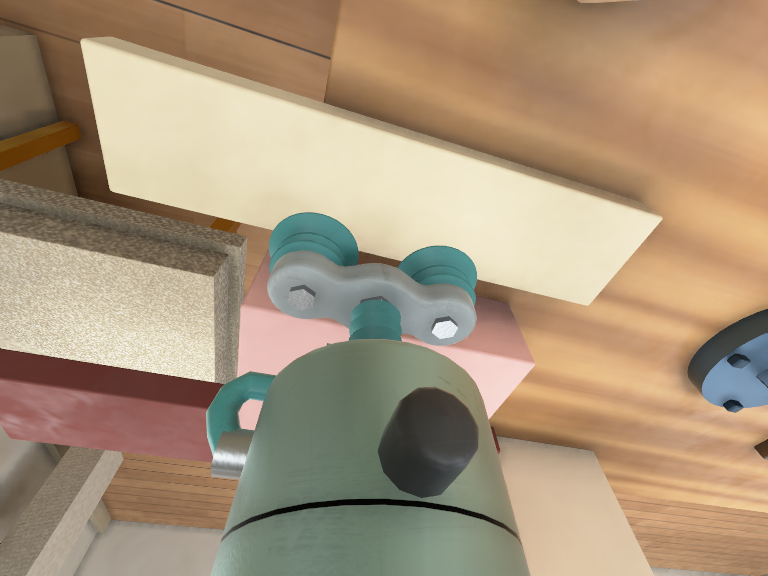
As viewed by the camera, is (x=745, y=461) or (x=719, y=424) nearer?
(x=719, y=424)

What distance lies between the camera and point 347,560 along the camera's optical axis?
0.041m

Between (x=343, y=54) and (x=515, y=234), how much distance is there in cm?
13.1

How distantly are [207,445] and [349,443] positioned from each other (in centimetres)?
35.3

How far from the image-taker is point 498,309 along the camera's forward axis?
0.830ft

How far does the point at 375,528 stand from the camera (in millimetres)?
43

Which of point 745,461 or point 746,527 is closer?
point 745,461

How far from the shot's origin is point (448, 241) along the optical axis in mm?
206

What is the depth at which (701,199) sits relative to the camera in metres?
0.215

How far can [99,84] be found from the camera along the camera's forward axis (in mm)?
155

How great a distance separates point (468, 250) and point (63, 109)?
1176 mm

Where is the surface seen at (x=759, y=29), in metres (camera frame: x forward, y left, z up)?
(0.163, -0.176, 0.121)

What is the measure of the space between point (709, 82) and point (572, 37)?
0.256 feet

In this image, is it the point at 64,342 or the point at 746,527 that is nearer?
the point at 64,342

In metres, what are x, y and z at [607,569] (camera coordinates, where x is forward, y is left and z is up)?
(0.305, -0.196, -0.247)

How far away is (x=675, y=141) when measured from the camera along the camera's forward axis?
19.3 cm

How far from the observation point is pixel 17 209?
559 millimetres

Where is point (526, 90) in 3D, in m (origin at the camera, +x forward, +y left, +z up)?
(0.177, -0.073, 0.101)

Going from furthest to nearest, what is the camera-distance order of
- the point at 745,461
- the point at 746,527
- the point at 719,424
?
the point at 746,527
the point at 745,461
the point at 719,424

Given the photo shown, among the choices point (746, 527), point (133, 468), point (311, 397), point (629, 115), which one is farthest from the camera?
point (746, 527)

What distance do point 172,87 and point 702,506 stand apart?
3.712m

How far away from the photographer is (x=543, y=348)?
29.7cm

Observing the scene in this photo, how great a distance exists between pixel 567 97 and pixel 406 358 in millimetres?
183
